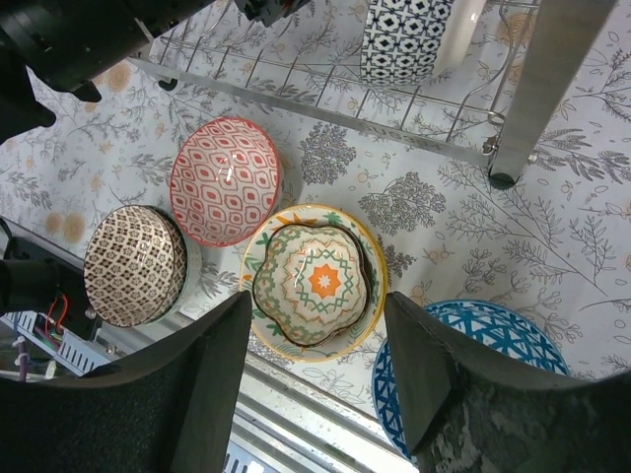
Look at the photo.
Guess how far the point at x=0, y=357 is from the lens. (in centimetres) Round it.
~52 centimetres
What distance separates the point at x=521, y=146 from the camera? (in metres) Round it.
~0.23 metres
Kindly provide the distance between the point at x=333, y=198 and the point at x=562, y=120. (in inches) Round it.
~8 inches
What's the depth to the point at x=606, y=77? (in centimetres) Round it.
~29 centimetres
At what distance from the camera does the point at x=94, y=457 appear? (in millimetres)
~54 millimetres
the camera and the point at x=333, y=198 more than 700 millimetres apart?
nope
